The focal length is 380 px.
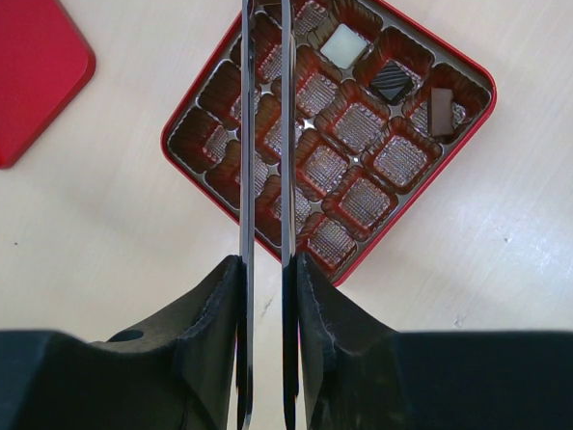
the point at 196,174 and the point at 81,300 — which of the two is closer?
the point at 196,174

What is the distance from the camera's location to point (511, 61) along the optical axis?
10.97 inches

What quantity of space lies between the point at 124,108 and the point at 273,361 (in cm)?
28.5

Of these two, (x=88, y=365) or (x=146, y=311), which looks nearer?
(x=88, y=365)

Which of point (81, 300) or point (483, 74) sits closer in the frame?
point (483, 74)

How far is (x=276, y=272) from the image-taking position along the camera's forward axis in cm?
34.0

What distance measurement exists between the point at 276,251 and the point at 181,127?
0.13 meters

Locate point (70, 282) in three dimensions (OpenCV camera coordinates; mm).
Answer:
(-236, 74, 412)

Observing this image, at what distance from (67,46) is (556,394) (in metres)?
0.48

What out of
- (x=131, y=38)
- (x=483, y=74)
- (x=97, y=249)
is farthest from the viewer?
(x=97, y=249)

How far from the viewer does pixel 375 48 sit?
27.5 centimetres

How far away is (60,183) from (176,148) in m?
0.19

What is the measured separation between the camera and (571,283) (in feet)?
0.90

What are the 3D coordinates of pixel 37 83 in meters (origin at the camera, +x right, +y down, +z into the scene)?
(-0.272, -0.144, 0.407)

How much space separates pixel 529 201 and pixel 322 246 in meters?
0.16

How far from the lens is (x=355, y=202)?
0.31m

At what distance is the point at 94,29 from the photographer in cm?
38.5

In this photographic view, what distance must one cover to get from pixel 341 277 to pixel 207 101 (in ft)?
0.56

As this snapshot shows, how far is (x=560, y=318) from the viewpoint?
0.28 m

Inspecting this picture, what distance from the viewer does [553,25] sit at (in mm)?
270

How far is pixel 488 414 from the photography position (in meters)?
0.03

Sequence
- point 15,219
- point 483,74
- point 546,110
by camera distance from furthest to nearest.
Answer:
point 15,219 > point 546,110 > point 483,74

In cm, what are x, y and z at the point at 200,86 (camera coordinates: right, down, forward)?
(-6.7, -10.0, 29.4)
